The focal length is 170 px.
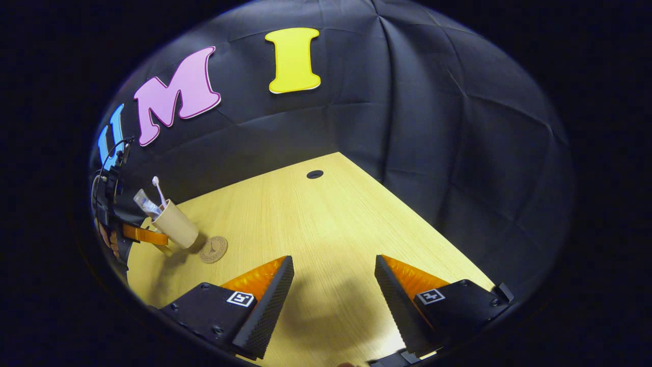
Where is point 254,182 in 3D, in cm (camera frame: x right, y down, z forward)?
(-25.6, -2.2, 54.0)

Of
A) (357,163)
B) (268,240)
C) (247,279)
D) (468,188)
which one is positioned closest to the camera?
(247,279)

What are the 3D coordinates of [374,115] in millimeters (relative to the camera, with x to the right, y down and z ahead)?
(180, -315, 552)

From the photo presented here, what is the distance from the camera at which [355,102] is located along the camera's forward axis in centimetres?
51.6

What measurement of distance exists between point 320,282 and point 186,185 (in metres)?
0.624

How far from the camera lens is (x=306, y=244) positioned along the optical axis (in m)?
0.283

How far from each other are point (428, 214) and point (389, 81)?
0.659 meters

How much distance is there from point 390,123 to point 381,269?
604 millimetres

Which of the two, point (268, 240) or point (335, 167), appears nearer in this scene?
point (268, 240)

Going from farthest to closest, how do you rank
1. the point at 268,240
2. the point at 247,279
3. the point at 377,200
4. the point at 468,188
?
the point at 468,188 > the point at 377,200 > the point at 268,240 > the point at 247,279

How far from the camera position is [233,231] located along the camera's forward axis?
329 mm

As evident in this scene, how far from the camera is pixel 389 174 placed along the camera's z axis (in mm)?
655

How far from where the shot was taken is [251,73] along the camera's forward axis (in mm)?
340

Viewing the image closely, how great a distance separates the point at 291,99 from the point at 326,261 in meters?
0.516

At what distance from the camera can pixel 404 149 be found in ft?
1.839

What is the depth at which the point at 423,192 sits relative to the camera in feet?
1.964

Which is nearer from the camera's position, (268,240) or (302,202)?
(268,240)

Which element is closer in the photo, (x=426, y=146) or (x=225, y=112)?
(x=225, y=112)

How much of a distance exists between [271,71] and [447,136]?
0.629m

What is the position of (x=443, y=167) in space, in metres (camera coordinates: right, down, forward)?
(0.435, -0.086, 0.497)

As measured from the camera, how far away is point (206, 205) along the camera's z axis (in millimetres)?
449

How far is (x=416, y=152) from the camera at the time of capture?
1.762 ft

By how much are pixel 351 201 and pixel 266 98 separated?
1.419ft
